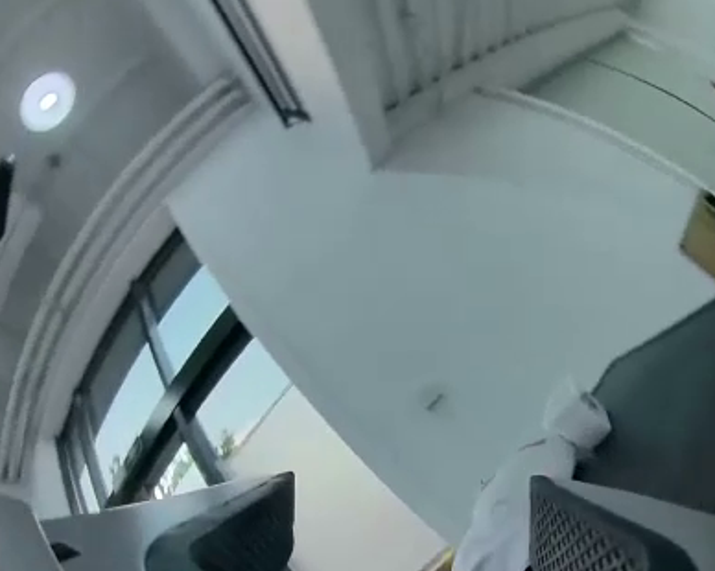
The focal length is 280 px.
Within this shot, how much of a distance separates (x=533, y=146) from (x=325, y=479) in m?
2.260

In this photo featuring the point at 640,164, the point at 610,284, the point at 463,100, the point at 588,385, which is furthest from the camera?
the point at 463,100

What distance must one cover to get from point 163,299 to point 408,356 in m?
2.597

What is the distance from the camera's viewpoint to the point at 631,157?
119.7 centimetres

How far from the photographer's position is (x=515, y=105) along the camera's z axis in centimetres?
169.1

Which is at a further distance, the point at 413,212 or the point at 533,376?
the point at 413,212

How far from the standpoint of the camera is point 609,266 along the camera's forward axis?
0.963m

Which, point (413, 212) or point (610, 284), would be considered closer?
point (610, 284)

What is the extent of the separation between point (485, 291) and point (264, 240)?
134.0 cm

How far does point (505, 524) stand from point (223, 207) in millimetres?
2480

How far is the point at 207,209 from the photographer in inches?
89.93

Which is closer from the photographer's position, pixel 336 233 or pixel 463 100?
pixel 336 233

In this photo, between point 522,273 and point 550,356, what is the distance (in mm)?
386

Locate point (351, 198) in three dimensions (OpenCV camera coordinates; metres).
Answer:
(-0.044, -0.519, 1.679)

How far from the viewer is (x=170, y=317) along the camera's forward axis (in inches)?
93.27

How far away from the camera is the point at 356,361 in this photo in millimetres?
1175

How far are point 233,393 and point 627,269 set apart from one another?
2354 mm

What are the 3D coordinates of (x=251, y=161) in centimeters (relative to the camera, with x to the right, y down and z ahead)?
(-92.2, -108.6, 238.7)

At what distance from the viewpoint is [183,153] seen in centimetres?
287.0

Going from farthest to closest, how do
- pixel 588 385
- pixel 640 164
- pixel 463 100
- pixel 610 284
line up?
1. pixel 463 100
2. pixel 640 164
3. pixel 610 284
4. pixel 588 385

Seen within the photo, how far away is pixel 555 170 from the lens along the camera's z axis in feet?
4.290

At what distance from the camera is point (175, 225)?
3.000m

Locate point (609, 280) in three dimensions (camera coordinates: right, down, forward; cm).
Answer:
(107.6, -7.2, 93.2)
